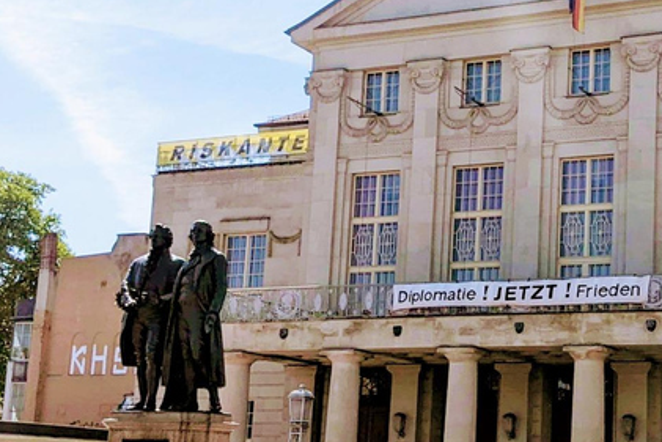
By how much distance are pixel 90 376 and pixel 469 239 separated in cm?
2265

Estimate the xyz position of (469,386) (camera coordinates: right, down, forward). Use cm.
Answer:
(326, 390, 3232)

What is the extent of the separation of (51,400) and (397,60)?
78.1 feet

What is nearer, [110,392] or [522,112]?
[522,112]

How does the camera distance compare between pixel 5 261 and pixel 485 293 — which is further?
pixel 5 261

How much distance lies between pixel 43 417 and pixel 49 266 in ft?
19.9

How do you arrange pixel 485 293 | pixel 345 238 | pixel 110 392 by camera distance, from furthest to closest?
pixel 110 392 → pixel 345 238 → pixel 485 293

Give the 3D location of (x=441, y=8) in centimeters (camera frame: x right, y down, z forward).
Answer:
(310, -598, 3868)

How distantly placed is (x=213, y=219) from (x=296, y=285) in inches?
174

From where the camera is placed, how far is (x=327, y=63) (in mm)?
40365

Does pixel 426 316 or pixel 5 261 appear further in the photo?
pixel 5 261

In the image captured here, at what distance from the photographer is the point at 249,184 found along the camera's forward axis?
136 ft

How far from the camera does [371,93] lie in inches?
1564

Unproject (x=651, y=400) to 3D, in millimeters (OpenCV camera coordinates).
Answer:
(7896, 4420, 33429)

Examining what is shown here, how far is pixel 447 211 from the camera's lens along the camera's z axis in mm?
37311

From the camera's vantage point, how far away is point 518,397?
3515 centimetres

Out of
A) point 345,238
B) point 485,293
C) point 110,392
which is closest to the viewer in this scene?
point 485,293

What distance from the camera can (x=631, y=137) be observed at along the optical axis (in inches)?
1372

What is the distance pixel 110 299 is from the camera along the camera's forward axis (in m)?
55.5

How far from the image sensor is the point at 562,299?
103ft

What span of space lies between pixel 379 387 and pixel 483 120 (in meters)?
8.00

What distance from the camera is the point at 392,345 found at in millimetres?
33360

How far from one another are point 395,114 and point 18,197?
27.8 metres
